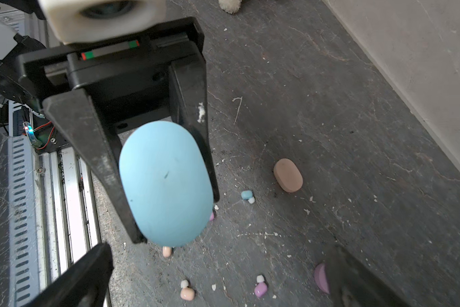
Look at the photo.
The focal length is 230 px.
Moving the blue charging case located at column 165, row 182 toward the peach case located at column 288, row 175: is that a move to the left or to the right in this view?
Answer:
right
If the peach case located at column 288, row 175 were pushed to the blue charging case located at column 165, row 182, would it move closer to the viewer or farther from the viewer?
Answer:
closer
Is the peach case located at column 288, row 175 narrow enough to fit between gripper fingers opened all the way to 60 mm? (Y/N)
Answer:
Y.
